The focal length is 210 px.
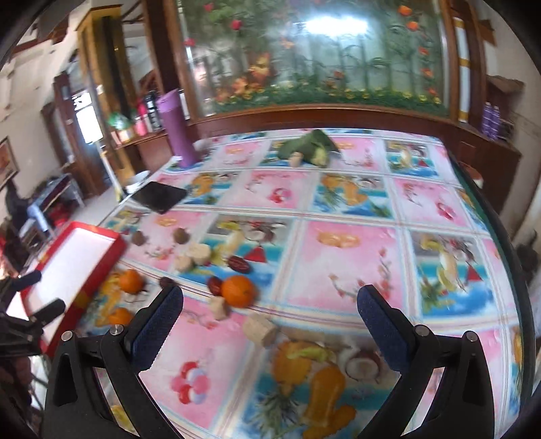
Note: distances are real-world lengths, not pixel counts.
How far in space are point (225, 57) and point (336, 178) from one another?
1.317 m

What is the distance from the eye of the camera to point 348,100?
100.9 centimetres

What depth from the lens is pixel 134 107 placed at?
159.9 cm

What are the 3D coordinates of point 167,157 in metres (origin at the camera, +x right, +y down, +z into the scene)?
(-0.810, -0.547, 1.468)

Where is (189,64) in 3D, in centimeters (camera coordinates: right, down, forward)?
(-58.2, -118.8, 110.8)

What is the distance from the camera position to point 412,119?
0.861 metres

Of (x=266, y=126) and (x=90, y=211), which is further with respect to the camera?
(x=90, y=211)

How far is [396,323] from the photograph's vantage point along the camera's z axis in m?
0.065

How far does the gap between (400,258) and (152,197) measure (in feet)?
1.545

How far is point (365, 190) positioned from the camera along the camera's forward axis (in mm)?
324

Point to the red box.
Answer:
(68, 267)

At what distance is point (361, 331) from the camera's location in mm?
161

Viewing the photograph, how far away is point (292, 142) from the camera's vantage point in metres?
0.440

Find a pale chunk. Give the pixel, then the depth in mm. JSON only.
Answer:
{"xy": [260, 329], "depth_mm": 163}

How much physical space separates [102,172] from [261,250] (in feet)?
13.329

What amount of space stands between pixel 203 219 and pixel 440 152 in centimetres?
55.0

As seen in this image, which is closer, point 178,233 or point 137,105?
point 178,233

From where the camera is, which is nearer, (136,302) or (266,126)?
(136,302)

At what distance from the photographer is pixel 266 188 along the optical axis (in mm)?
370
